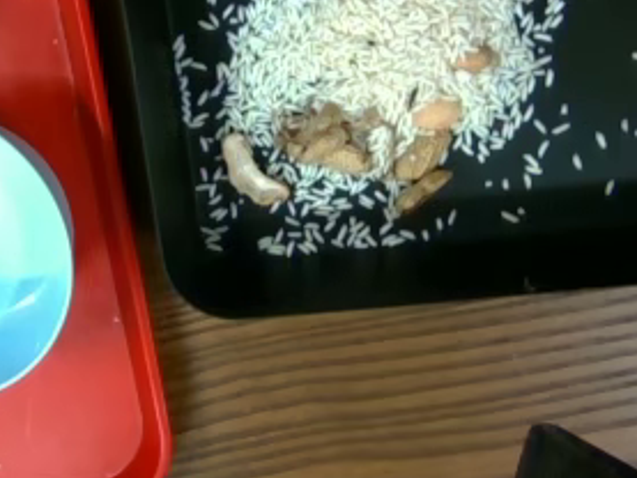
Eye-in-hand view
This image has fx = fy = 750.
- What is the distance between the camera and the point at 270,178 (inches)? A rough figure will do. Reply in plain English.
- From where the picture was taken, the point at 270,178 is about 12in away.
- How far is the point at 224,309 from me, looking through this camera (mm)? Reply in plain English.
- From the viewpoint of this photo, the point at 224,309 is 294mm away.
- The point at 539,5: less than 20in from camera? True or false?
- true
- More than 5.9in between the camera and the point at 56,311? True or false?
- true
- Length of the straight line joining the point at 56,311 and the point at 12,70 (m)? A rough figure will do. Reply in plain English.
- The point at 12,70 lies at a distance from the point at 56,311 of about 0.10m.
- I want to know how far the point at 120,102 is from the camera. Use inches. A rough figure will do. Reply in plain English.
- The point at 120,102 is at a depth of 11in.
